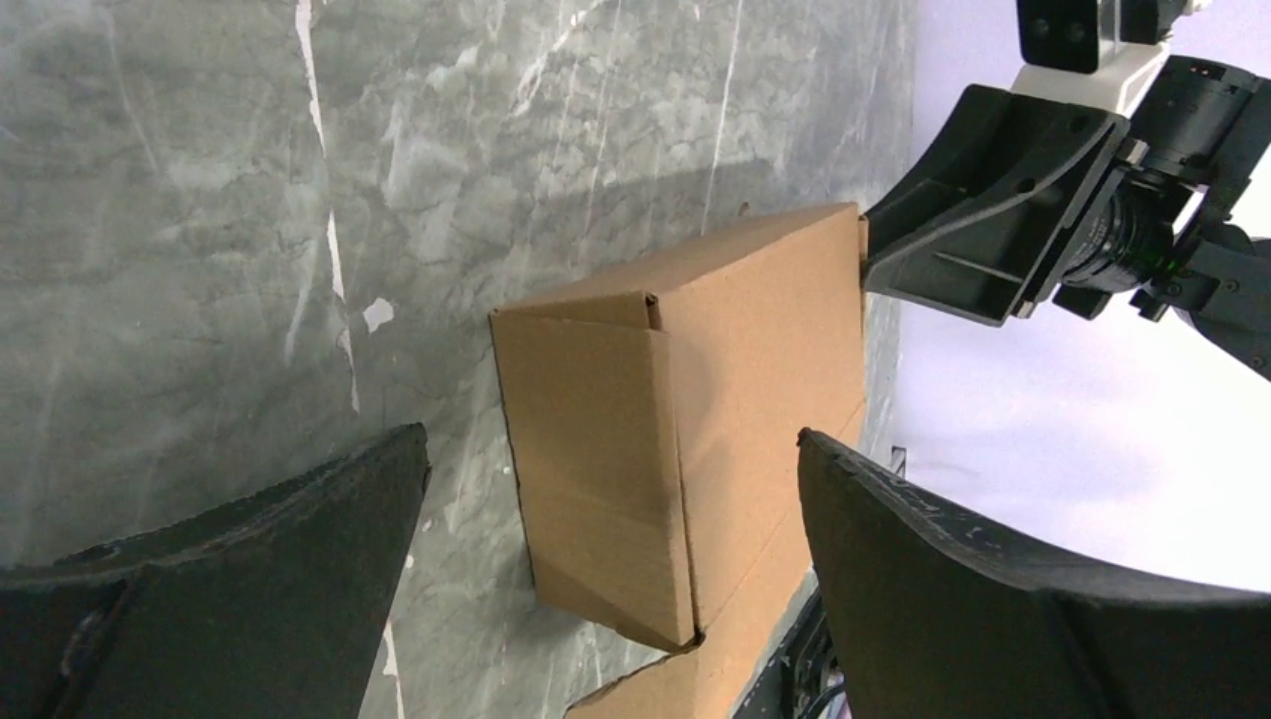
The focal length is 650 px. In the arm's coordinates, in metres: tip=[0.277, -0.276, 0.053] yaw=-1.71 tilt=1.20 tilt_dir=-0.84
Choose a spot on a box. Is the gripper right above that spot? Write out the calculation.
Box: at (681, 358)
Where the gripper would land: (607, 439)
Gap right in the image ≈ 0.013 m
Gap up in the image ≈ 0.018 m
Image right, in the arm's axes = (cos(yaw), sin(yaw)) = (cos(-1.71), sin(-1.71)) = (-0.139, -0.990)
Image up, in the arm's axes = (-sin(yaw), cos(yaw)) = (0.990, -0.139)
Move = gap right × image right + gap up × image up = 0.013 × (-0.139, -0.990) + 0.018 × (0.990, -0.139) = (0.016, -0.015) m
Target = tip + move = (0.277, -0.276) + (0.016, -0.015) = (0.293, -0.291) m
Distance to move = √(0.016² + (-0.015)²) = 0.022 m
Lined up (within 0.02 m)? 0.022 ≥ 0.02, so no
